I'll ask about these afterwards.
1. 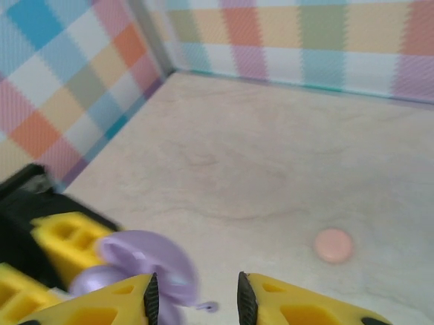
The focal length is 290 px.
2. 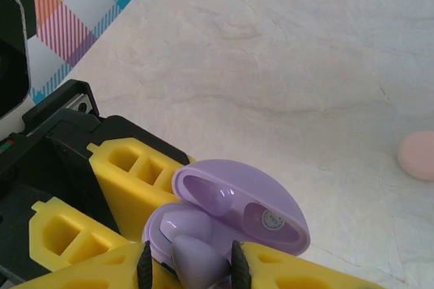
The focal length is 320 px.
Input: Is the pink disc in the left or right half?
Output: Right
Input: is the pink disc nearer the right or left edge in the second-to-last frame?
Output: Right
